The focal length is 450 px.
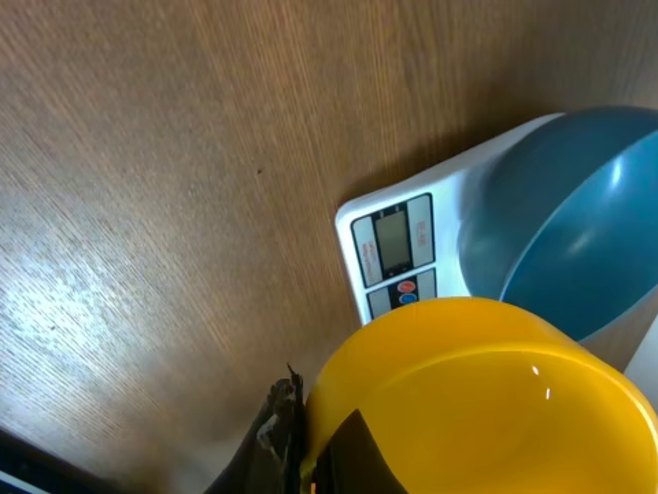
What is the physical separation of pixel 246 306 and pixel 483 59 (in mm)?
218

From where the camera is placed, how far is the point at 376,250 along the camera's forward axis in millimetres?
303

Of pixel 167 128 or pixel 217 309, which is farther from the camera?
pixel 217 309

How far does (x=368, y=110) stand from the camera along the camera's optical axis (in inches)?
9.97

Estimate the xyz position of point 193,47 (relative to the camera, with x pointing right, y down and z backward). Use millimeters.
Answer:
(-60, -88, -195)

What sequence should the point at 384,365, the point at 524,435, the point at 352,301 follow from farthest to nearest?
1. the point at 352,301
2. the point at 524,435
3. the point at 384,365

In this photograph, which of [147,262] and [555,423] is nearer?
[555,423]

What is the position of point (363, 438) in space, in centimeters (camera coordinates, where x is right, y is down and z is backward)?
(0.5, 3.0, -6.9)

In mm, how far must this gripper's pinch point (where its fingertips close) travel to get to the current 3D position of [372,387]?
21

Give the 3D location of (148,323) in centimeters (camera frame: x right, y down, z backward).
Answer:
(-11.5, 4.8, -28.0)

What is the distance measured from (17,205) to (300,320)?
201 millimetres

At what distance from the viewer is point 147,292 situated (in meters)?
0.265

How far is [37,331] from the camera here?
0.249m

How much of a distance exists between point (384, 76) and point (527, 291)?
0.200 meters

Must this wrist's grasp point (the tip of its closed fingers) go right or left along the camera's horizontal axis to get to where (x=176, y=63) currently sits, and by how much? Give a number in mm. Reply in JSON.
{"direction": "left", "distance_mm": 65}

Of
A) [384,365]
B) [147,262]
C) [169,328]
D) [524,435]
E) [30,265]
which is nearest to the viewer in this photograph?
[384,365]

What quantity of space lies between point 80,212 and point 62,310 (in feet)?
0.220

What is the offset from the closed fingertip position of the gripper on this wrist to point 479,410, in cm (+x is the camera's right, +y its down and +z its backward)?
(3.8, 0.5, -0.9)

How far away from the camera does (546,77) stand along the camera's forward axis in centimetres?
29.7

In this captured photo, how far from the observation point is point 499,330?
0.283 feet

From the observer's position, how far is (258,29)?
0.202m

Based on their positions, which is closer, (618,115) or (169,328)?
(618,115)

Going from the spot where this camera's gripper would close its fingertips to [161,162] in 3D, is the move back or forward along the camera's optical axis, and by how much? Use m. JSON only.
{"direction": "forward", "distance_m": 0.126}

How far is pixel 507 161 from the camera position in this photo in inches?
10.18

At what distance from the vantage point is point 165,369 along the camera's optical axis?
0.313m

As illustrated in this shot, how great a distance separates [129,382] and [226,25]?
0.240 meters

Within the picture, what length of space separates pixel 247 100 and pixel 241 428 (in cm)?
30.2
